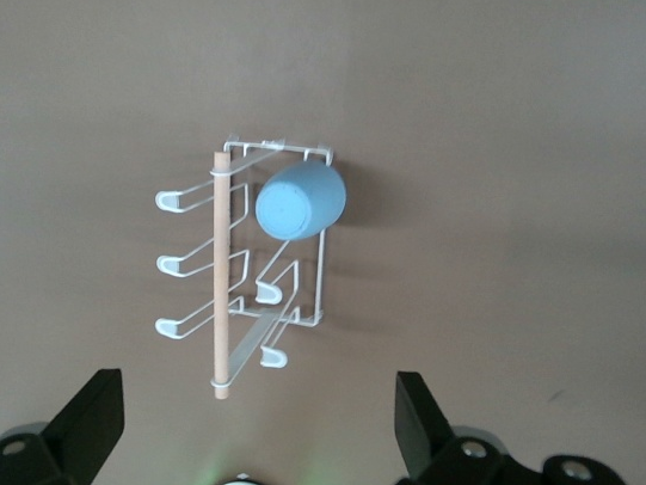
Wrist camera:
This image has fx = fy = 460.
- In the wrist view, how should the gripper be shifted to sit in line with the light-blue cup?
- Just 2.0 cm to the right and 6.0 cm up.
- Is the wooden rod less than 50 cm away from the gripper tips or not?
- yes
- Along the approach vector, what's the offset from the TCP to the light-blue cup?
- Around 24.8 cm forward.
